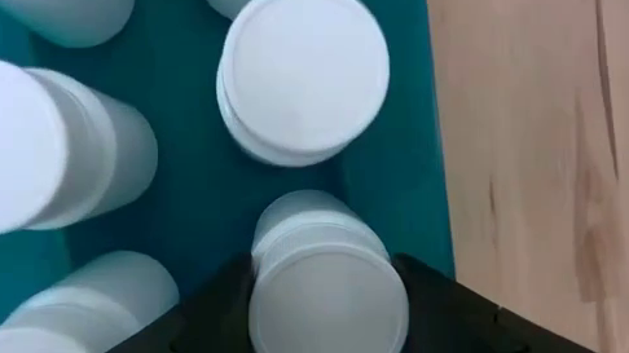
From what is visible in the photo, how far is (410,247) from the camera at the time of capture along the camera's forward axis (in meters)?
0.169

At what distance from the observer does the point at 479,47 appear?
0.572ft

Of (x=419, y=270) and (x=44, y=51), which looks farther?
(x=44, y=51)

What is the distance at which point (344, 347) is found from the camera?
0.091 m

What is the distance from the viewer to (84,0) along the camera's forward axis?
0.119 metres

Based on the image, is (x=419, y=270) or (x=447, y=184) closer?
(x=419, y=270)

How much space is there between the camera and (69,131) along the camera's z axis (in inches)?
3.41

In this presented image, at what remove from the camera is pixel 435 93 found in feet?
0.557

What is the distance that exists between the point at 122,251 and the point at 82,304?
0.052 meters

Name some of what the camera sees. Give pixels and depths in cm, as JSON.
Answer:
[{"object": "basket", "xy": [198, 145], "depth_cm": 15.7}]

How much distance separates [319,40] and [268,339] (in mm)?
66

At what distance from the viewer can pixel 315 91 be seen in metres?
0.091

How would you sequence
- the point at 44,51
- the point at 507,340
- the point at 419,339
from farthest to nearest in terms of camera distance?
the point at 44,51 → the point at 419,339 → the point at 507,340

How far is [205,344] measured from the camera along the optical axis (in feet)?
0.198

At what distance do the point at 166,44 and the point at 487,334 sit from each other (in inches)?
5.54

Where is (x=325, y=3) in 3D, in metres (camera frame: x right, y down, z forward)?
(0.002, -0.037, 0.092)

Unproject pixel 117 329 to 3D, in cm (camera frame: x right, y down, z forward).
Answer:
(-4.9, 3.8, 9.9)

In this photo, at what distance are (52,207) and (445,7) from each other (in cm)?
15.6
